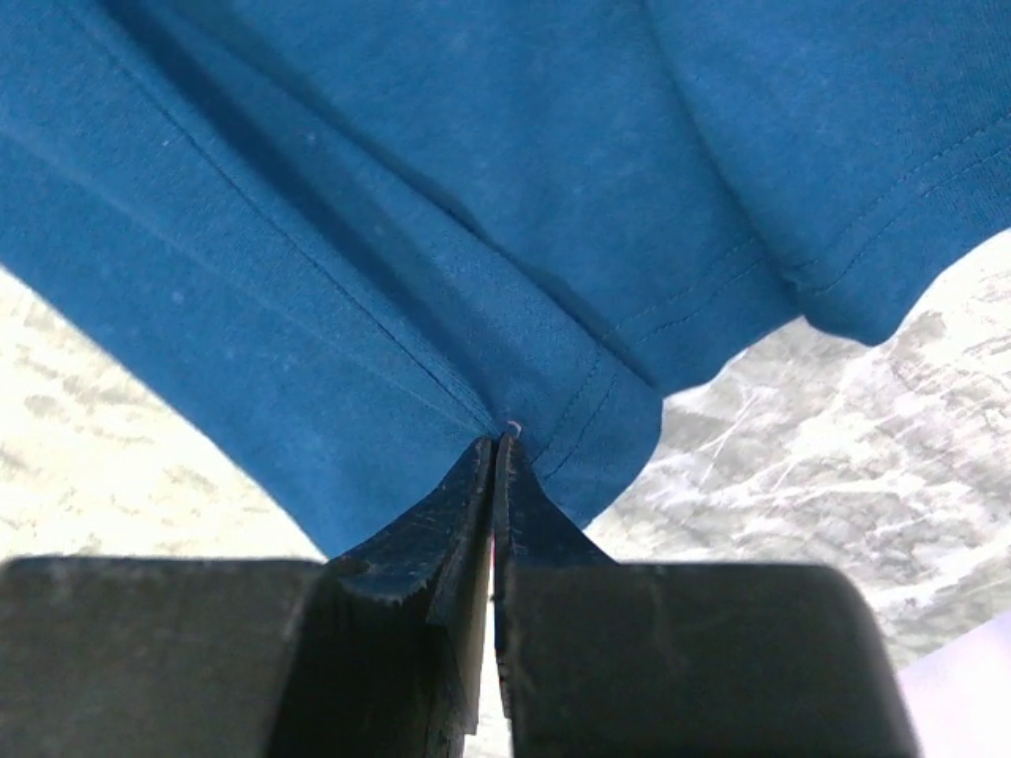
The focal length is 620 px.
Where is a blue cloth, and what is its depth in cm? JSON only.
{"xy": [376, 232], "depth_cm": 14.6}
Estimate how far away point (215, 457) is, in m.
0.187
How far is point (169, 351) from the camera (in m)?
0.163
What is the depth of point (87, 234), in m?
0.148
